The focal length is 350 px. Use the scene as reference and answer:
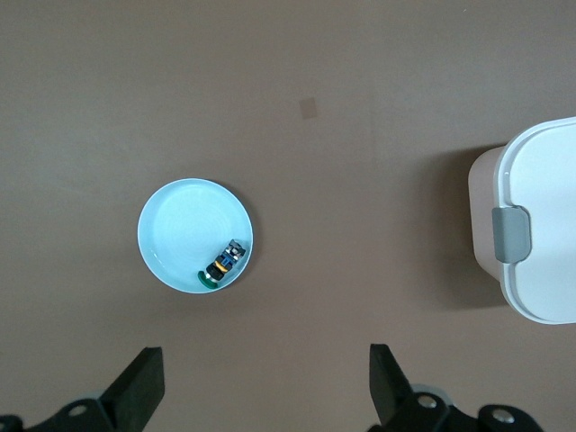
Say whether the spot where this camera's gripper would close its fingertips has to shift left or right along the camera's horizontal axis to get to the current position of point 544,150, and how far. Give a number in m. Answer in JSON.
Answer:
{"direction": "right", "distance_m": 0.287}

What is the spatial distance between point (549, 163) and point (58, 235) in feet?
2.32

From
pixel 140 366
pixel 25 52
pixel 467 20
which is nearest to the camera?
pixel 140 366

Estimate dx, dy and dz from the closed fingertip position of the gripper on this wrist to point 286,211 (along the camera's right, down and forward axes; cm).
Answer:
(0.4, -7.5, 39.2)

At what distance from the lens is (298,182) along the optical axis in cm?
54.8

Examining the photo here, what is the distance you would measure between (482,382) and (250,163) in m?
0.53

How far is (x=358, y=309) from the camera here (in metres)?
0.57

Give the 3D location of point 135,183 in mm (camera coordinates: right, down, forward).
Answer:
(-251, -60, 561)

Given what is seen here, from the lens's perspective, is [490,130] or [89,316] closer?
[490,130]

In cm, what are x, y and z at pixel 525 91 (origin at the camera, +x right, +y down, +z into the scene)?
(34.8, -19.1, 51.3)

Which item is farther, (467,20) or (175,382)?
(175,382)

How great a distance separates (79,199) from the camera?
569 millimetres

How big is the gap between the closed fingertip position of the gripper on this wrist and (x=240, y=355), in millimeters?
466

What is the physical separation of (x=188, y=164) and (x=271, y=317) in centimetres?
28.4

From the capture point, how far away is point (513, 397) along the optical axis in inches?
22.85

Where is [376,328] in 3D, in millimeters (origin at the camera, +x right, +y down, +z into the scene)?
(142, 180, 575)

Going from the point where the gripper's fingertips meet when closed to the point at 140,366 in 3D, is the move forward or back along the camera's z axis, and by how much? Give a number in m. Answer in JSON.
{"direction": "back", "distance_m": 0.035}

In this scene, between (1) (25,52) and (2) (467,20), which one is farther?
(1) (25,52)

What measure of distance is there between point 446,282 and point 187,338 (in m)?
0.44

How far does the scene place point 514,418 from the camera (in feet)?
0.30

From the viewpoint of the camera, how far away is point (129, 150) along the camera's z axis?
555mm

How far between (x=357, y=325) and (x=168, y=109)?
0.46m

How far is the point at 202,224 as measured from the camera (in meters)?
0.56

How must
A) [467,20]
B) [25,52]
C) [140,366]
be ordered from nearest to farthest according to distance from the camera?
[140,366] < [467,20] < [25,52]

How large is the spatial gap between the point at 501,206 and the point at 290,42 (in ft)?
1.21

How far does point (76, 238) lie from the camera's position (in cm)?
57.9

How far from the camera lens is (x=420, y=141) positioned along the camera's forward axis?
53.0 centimetres
